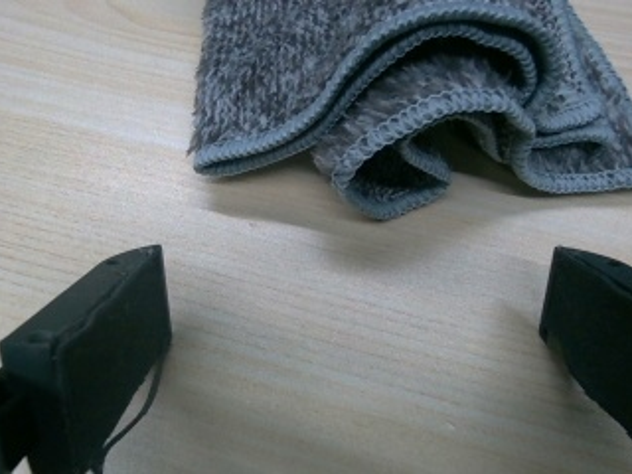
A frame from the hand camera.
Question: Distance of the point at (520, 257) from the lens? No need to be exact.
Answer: About 11cm.

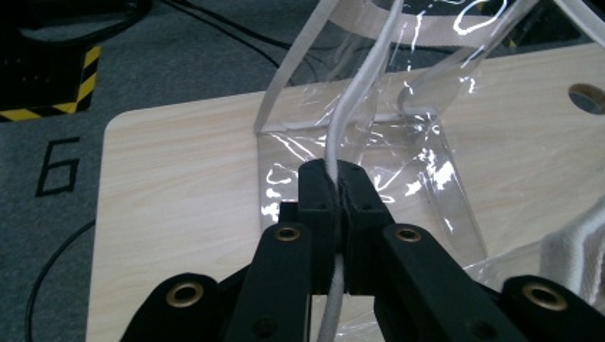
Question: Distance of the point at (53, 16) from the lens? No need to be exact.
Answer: About 132cm.

